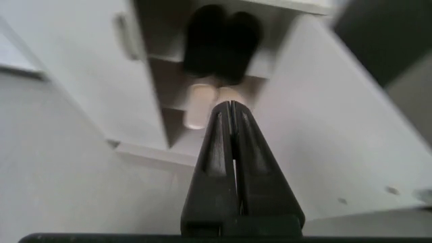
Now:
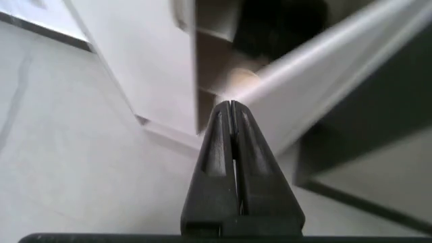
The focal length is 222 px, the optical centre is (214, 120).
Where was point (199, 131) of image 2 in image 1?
[170, 146]
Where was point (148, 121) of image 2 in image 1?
[119, 144]
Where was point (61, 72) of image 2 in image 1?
[19, 107]
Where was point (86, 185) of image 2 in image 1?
[63, 218]
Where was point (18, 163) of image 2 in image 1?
out of view
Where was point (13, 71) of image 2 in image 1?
out of view
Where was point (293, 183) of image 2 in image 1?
hidden
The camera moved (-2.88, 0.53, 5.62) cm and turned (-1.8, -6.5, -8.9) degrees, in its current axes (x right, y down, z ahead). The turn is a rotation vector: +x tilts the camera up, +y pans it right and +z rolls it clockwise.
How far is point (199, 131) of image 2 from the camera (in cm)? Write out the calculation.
In image 1: (170, 146)
Lens distortion: small
Corrected for the turn = (170, 146) rotated by (1.8, 6.5, 8.9) degrees = (193, 134)
Parallax in x = 193 - 199 = -6 px, too small to triangulate
Estimated depth: about 85.6 cm
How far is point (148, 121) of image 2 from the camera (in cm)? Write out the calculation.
In image 1: (119, 144)
Lens distortion: small
Corrected for the turn = (119, 144) rotated by (1.8, 6.5, 8.9) degrees = (146, 124)
Parallax in y = 124 - 121 = 3 px, too small to triangulate
Estimated depth: about 100.2 cm
